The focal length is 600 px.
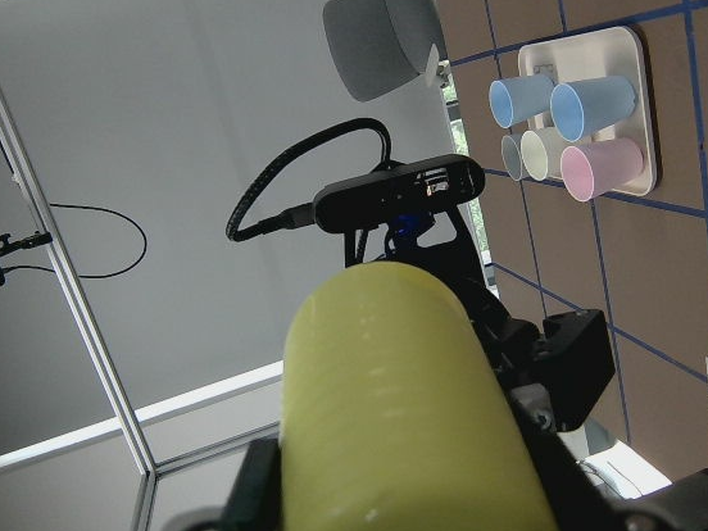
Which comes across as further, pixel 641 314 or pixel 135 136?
pixel 135 136

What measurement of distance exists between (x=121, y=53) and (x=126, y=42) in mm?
43

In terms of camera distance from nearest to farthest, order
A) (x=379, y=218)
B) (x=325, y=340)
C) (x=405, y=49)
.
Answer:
(x=325, y=340)
(x=379, y=218)
(x=405, y=49)

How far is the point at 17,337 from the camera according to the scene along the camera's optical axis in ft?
8.175

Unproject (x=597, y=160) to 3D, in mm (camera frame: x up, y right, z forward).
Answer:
(133, 310, 755)

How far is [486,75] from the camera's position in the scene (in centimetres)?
114.0

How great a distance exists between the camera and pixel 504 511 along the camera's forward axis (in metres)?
0.113

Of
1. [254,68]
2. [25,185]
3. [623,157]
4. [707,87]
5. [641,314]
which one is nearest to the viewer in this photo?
[707,87]

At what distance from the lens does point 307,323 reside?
180 millimetres

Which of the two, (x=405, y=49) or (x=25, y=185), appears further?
(x=405, y=49)

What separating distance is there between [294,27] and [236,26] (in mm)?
220

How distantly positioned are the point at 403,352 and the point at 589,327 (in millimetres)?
112

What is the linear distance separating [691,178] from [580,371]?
1.954ft

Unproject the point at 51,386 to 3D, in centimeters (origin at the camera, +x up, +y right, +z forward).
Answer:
(-51.8, -129.1, 257.4)

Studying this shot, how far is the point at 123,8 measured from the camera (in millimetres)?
2208

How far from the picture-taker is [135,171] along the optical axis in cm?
238.1

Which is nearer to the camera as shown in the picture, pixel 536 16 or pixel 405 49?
pixel 536 16

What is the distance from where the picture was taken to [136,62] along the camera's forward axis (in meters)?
2.265

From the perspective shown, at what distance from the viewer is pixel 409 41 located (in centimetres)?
211.1

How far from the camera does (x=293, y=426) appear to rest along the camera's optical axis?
0.147m

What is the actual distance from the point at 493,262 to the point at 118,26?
1.704m

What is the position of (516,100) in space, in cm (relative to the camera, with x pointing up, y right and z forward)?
(25.2, 24.8, 90.5)

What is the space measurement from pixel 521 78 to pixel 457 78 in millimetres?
385
